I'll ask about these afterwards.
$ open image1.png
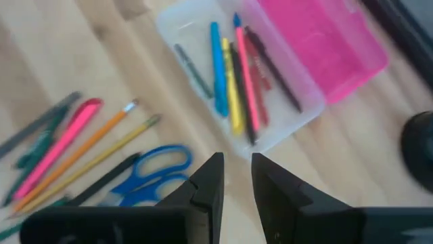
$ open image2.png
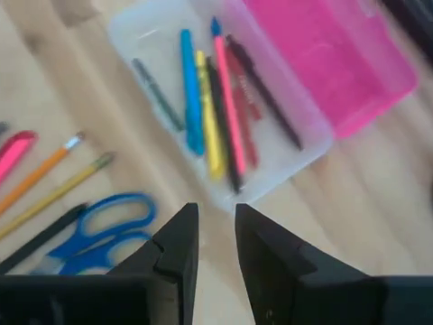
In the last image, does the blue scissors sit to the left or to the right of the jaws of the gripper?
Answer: left
